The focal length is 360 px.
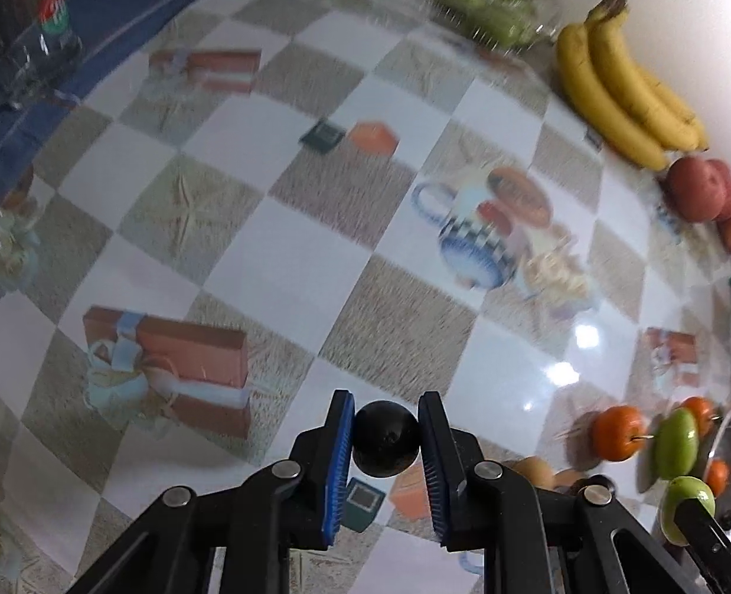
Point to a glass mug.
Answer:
(22, 55)

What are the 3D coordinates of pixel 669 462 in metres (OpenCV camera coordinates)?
(0.216, 0.117, 0.170)

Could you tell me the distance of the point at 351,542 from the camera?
14.5 cm

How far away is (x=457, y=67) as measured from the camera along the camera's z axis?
244 mm

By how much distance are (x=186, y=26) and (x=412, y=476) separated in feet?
1.154

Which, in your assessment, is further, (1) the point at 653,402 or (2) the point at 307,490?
(1) the point at 653,402

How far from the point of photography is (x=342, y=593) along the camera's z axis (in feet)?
0.444

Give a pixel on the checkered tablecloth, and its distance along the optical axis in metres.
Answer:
(281, 256), 0.177 metres

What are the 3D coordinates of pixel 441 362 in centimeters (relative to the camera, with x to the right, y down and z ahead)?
(3.9, 3.3, 17.9)

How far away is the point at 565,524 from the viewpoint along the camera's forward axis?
0.192 ft

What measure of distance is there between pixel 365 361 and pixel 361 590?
0.120m

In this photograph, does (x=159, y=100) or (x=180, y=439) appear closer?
(x=180, y=439)

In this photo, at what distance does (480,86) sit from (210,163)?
20.8 cm

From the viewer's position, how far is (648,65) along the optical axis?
0.246 metres

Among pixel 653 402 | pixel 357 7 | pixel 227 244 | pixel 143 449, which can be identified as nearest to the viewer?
pixel 143 449

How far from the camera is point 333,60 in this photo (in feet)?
0.719

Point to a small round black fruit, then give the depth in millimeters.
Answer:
(385,442), 104 millimeters

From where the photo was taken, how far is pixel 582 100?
0.830 ft

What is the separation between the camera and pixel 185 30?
8.07 inches

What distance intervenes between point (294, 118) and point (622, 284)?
255 mm
